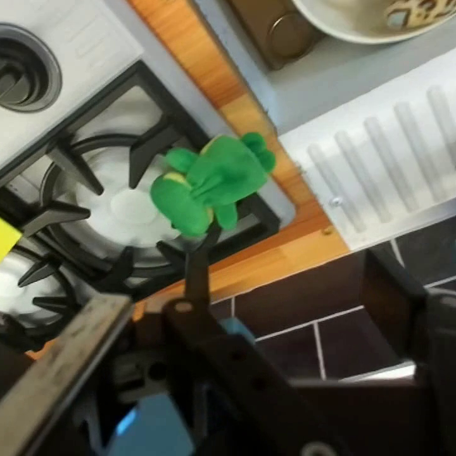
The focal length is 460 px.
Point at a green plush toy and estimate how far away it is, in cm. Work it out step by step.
Position in the image: (216, 183)
Edge pixels: (152, 202), (272, 170)
Apparent size = sqrt((272 - 152)**2 + (202 - 170)**2) = 124 px
Physical size ~ 6.9 cm
Depth = focal length * physical size / apparent size = 460 * 6.9 / 124 = 25.6 cm
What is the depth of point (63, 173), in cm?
27.7
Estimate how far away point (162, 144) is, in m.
0.25
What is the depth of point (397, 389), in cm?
9.2
